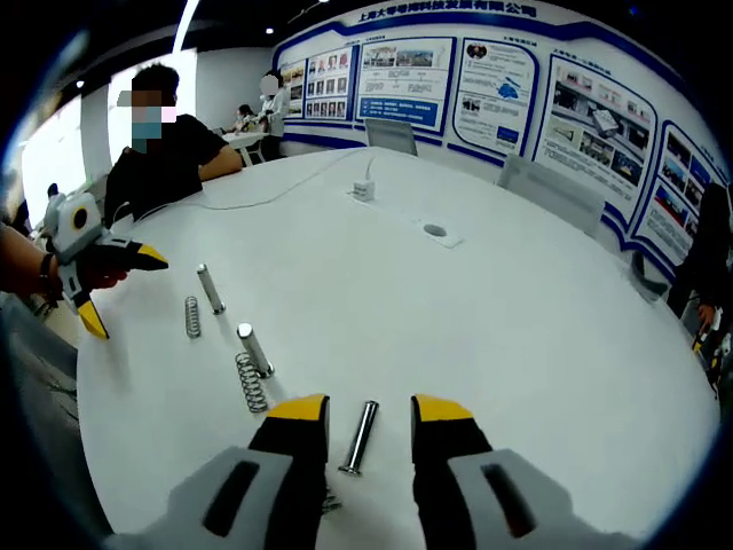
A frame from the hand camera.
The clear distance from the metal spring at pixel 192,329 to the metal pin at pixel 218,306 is 19 millimetres.
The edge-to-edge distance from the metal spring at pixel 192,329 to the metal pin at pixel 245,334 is 84 millimetres.
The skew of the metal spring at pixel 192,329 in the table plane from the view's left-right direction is 57 deg.
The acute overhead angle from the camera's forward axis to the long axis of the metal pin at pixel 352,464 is 11 deg.
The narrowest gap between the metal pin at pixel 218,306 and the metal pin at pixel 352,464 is 174 millimetres.
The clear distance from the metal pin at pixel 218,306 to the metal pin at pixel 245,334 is 86 millimetres.
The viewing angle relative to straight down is 51 deg.
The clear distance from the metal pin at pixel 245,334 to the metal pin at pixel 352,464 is 78 millimetres.
